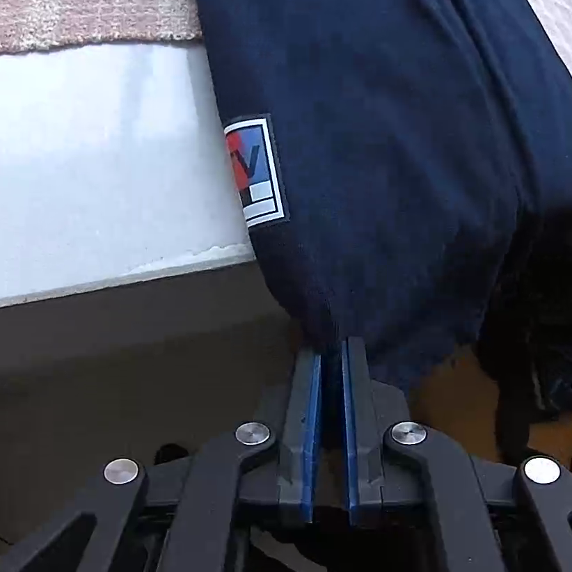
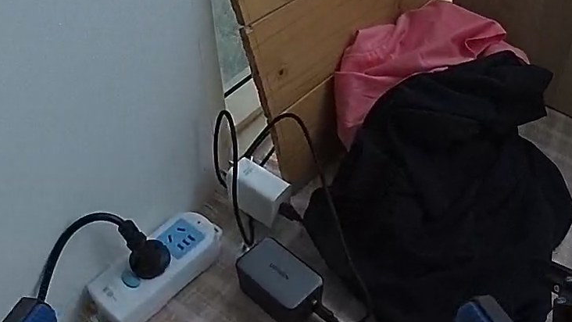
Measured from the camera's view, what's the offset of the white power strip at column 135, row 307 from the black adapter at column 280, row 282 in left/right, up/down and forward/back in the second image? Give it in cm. 11.3 centimetres to the left / 2.3 centimetres down / 0.2 centimetres forward
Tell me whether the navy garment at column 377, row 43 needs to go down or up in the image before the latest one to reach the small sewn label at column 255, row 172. down
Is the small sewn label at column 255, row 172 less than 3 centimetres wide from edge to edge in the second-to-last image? yes
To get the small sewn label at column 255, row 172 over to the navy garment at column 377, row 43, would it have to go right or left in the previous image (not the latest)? right
